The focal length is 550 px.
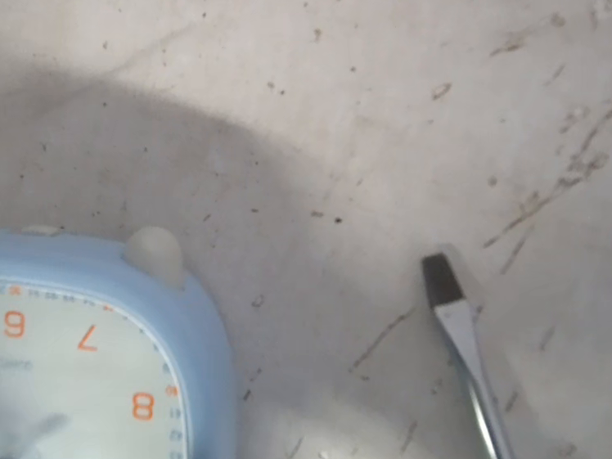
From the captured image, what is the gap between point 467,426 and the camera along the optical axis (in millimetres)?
122

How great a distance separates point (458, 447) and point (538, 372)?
0.83 inches

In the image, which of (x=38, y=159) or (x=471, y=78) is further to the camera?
(x=38, y=159)

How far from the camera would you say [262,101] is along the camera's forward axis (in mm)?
130

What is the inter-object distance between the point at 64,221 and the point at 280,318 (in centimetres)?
6.7

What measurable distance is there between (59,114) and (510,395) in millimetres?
127

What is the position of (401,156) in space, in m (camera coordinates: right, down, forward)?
(0.019, -0.015, 0.122)

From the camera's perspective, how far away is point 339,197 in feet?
0.414

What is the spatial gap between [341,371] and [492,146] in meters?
0.054

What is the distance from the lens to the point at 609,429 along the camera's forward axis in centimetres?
11.6

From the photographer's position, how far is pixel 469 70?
118 mm

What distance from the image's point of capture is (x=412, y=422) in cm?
12.5

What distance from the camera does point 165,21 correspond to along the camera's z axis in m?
0.136

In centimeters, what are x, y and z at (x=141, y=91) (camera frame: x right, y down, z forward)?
(-4.4, -3.4, 13.8)

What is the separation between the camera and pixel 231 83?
13.1cm

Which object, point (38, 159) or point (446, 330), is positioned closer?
point (446, 330)

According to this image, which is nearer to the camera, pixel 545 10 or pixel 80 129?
pixel 545 10

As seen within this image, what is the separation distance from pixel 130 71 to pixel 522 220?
9.7 cm

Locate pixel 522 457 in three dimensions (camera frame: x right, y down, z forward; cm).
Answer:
(4.0, 4.1, 12.0)

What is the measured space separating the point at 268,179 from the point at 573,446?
7.7cm

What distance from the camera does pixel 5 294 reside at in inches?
4.21
